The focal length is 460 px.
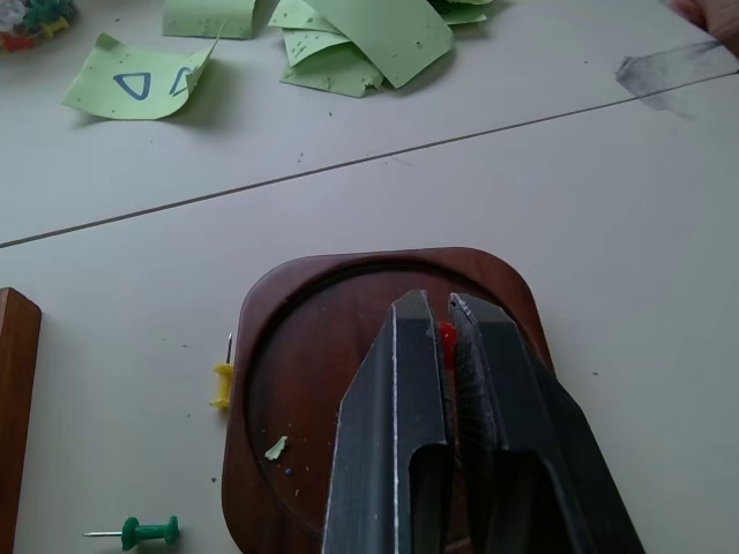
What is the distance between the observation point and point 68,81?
236 millimetres

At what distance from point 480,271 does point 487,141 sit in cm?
8.9

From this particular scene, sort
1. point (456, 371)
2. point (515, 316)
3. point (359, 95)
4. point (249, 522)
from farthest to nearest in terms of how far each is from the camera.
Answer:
1. point (359, 95)
2. point (515, 316)
3. point (249, 522)
4. point (456, 371)

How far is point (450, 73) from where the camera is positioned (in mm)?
241

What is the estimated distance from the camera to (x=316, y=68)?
23.5 cm

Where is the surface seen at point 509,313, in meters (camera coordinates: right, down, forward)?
(0.046, 0.011, 0.143)

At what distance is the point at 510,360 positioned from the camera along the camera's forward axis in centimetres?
6.8

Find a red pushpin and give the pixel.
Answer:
(448,342)

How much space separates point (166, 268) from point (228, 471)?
3.27 inches

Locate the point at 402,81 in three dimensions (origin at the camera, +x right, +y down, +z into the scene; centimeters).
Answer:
(1.9, -10.0, 22.9)

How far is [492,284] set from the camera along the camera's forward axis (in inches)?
5.81

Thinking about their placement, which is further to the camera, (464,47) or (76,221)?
(464,47)

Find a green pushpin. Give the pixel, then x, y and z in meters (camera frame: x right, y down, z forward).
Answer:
(146, 532), at (-0.058, 0.068, 0.120)

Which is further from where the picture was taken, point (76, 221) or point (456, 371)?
point (76, 221)

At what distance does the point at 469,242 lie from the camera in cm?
17.7

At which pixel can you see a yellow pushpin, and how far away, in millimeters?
[224,387], 142 millimeters

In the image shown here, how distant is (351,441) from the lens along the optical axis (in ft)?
0.206

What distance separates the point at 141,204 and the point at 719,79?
303 mm

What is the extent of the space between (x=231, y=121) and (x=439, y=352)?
186 mm

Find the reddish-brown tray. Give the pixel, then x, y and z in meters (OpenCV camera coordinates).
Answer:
(288, 381), at (-0.023, 0.031, 0.134)

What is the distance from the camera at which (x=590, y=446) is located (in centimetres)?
6.1
